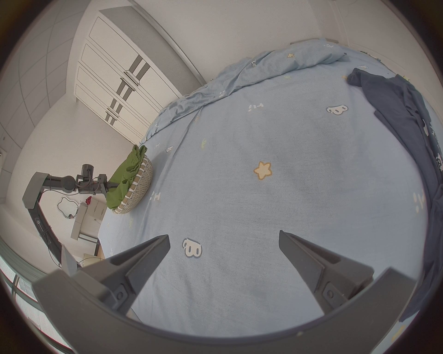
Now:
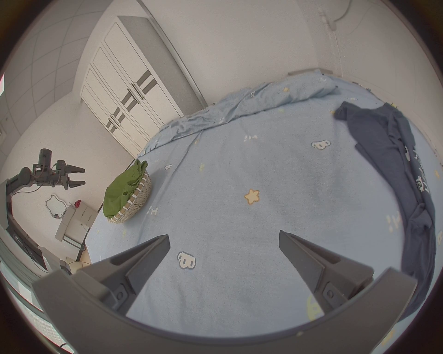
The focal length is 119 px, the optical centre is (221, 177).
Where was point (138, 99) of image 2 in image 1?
[133, 86]
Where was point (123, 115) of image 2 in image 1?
[120, 105]
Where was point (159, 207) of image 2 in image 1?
[162, 192]
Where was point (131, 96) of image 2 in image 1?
[125, 85]
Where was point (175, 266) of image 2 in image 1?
[180, 255]
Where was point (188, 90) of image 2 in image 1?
[184, 70]
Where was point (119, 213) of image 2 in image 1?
[122, 203]
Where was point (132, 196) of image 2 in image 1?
[133, 183]
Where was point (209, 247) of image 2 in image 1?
[216, 232]
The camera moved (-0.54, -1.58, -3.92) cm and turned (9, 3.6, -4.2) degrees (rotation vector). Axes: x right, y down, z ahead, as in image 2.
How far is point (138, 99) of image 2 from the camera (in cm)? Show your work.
Match in image 1: (133, 86)
Lens distortion: too large to triangulate
Depth by eye ≈ 110.6 cm
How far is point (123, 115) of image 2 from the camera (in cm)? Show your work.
Match in image 1: (120, 105)
Lens distortion: too large to triangulate
Depth by eye ≈ 130.2 cm
